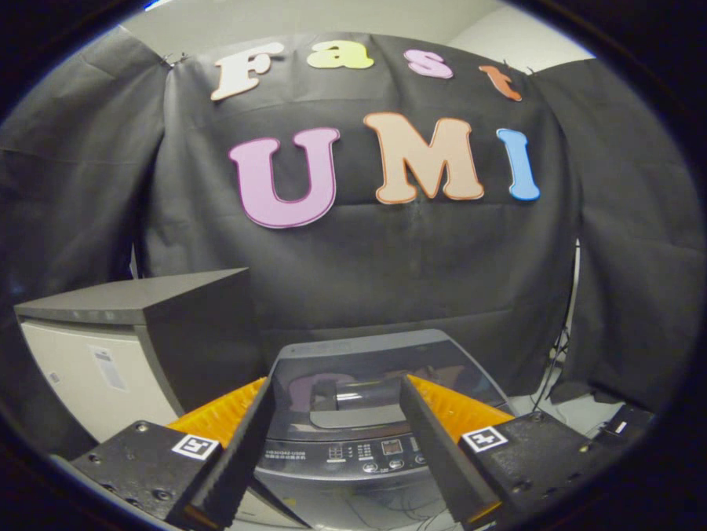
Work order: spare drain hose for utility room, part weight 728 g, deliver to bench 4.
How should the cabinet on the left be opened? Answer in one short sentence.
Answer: Pull its door open gently so the cabinet does not shift or tip.
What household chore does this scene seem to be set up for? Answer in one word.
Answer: Laundry
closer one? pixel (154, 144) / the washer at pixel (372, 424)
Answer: the washer at pixel (372, 424)
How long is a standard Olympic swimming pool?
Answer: 50 metres
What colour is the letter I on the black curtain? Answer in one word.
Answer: Blue
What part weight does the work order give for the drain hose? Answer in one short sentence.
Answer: The work order gives a part weight of 728 g.
